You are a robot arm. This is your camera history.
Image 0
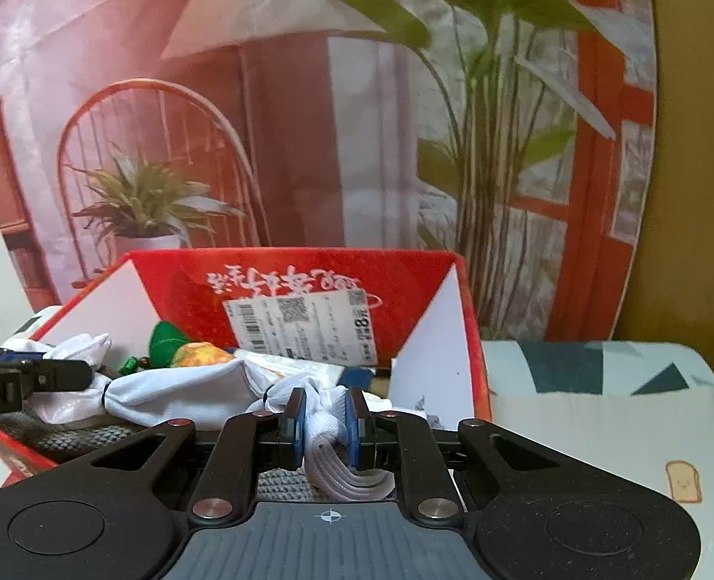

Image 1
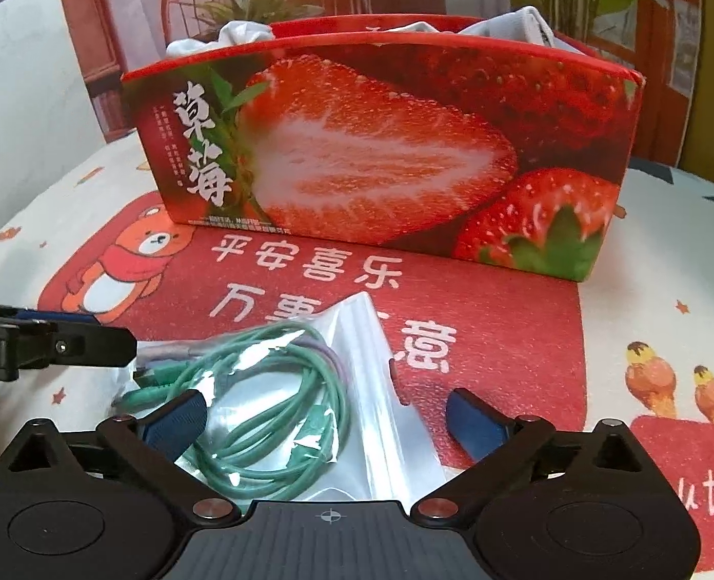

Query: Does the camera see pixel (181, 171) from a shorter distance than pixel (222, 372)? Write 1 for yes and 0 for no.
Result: 0
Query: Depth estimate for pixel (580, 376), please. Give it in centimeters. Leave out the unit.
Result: 16.2
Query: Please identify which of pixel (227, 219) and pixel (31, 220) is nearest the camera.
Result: pixel (227, 219)
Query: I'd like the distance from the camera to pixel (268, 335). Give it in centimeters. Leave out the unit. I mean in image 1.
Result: 18.1
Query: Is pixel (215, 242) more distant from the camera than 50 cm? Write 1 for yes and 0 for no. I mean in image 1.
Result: 0
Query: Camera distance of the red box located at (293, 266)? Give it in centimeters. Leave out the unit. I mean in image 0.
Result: 31.0
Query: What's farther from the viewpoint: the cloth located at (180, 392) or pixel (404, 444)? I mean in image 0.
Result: cloth located at (180, 392)
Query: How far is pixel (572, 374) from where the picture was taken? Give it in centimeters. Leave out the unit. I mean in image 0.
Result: 34.1
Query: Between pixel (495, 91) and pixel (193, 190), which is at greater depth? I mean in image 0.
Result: pixel (193, 190)
